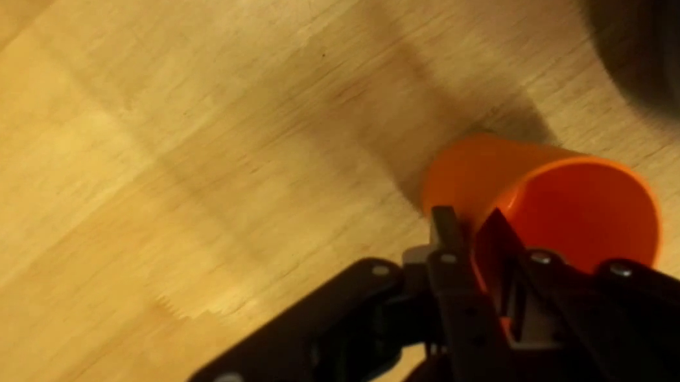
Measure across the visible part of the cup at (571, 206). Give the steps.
Physical size ≈ 10.3 cm
Endpoints: (434, 158), (661, 239)
Size in pixels = √((661 − 434)² + (239 − 158)²) = 241 px
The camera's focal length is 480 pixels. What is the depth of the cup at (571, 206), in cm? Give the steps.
Distance from the camera = focal length × physical size / size in pixels = 480 × 10.3 / 241 = 20.5 cm
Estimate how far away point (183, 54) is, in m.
0.215
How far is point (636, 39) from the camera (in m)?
0.223
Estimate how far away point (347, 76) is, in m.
0.222
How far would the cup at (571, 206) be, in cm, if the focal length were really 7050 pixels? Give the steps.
Distance from the camera = focal length × physical size / size in pixels = 7050 × 10.3 / 241 = 301.3 cm
